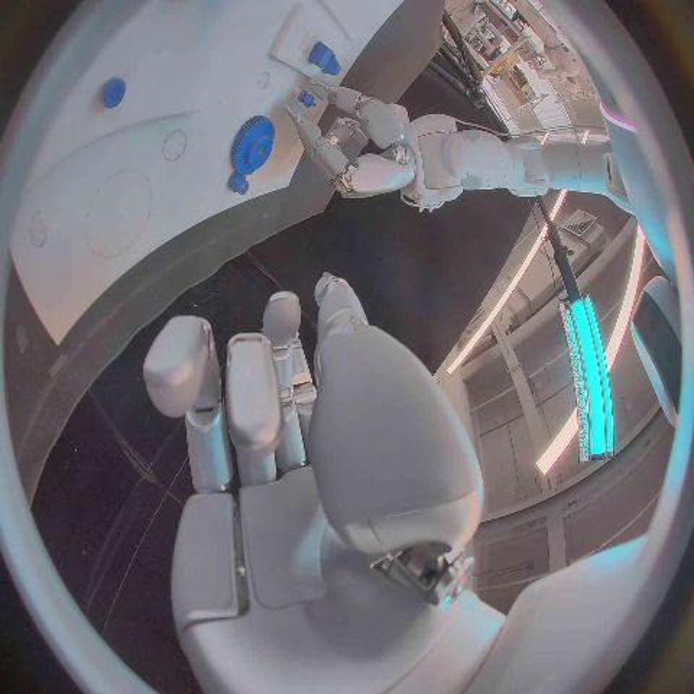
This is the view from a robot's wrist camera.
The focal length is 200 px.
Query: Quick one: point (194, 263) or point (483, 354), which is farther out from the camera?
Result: point (483, 354)
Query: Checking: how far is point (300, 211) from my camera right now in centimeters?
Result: 49.0
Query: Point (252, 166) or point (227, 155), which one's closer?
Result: point (227, 155)
